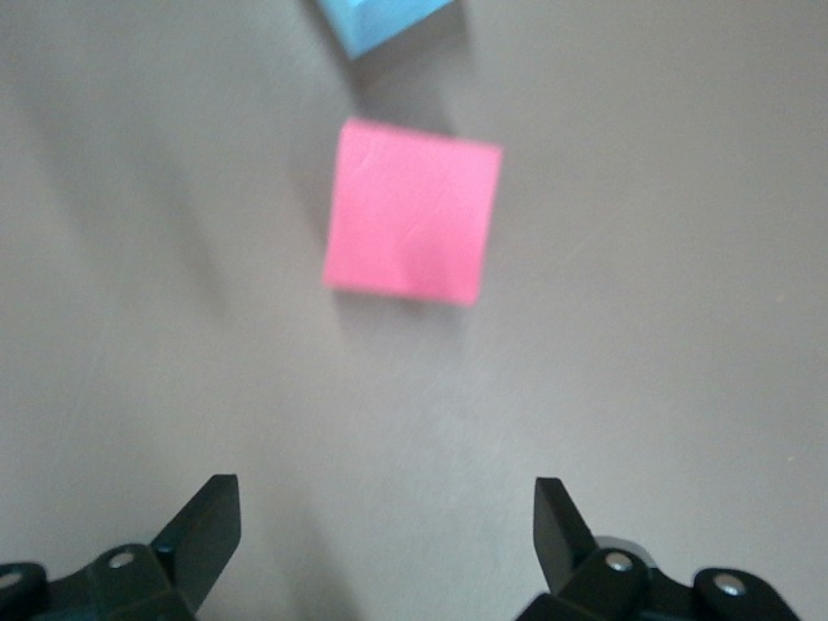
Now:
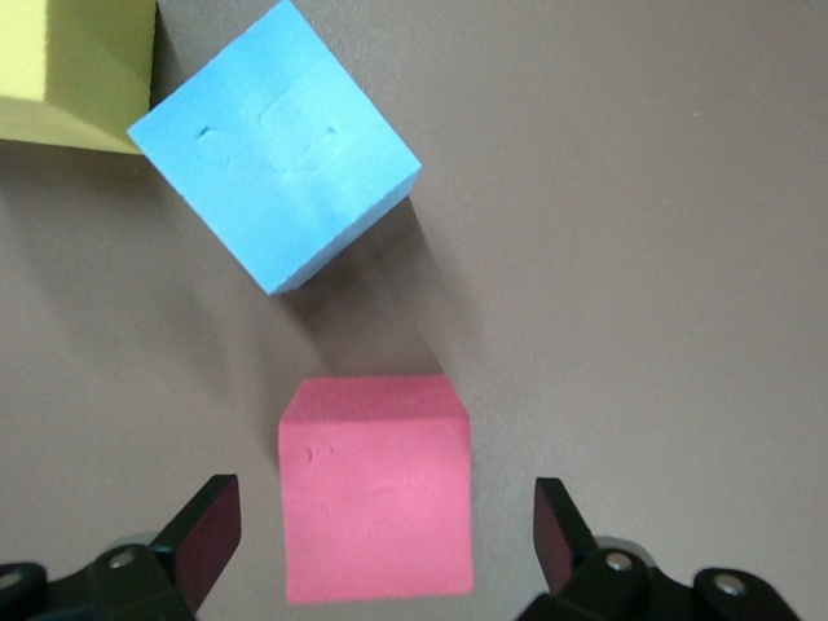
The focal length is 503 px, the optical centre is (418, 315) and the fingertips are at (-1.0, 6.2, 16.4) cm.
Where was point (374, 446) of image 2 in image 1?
[419, 158]
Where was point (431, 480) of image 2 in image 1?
[462, 195]
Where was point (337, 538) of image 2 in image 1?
[376, 229]
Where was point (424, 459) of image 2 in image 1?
[459, 176]
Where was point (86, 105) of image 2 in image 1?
out of view
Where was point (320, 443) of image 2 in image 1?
[373, 149]
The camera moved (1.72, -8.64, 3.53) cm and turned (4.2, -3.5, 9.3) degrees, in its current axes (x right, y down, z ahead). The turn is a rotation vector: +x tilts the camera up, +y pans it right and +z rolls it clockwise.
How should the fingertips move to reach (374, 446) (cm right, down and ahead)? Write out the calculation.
In image 1: (419, 158)
Lens distortion: small
With the camera's turn undone = (419, 158) rotated by (-4.2, 3.5, -9.3) degrees = (427, 197)
Parallax in y = 197 − 446 = -249 px
Pixels from centre = 197 − 315 = -118 px
Depth = (focal length × move down − pixels from centre × move ahead) ÷ parallax = (503 × (-8.64) − (-118) × 3.53) ÷ (-249) = (-4345.92 − (-416.54)) ÷ (-249) = -3929.38 ÷ (-249) = 15.8 cm
Right of the camera = (x − centre x) × depth ÷ focal length = (374 − 418) × 15.8 ÷ 503 = -1.4 cm
Down from the camera = (y − centre y) × depth ÷ focal length = (446 − 315) × 15.8 ÷ 503 = 4.1 cm
Offset = (right, down, depth) − fingertips = (-1.4, 4.1, 15.8) − (-1.0, 6.2, 16.4) = (-0.4, -2.1, -0.6) cm
Between the fingers? no
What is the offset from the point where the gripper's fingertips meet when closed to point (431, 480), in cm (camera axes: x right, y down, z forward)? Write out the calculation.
In image 1: (462, 195)
Lens distortion: small
With the camera's turn undone = (462, 195) rotated by (-4.2, 3.5, -9.3) degrees = (475, 225)
Parallax in y = 225 − 480 = -255 px
Pixels from centre = 225 − 315 = -90 px
Depth = (focal length × move down − pixels from centre × move ahead) ÷ parallax = (503 × (-8.64) − (-90) × 3.53) ÷ (-255) = (-4345.92 − (-317.7)) ÷ (-255) = -4028.22 ÷ (-255) = 15.8 cm
Right of the camera = (x − centre x) × depth ÷ focal length = (431 − 418) × 15.8 ÷ 503 = 0.4 cm
Down from the camera = (y − centre y) × depth ÷ focal length = (480 − 315) × 15.8 ÷ 503 = 5.2 cm
Offset = (right, down, depth) − fingertips = (0.4, 5.2, 15.8) − (-1.0, 6.2, 16.4) = (1.4, -1.0, -0.6) cm
Between the fingers? maybe
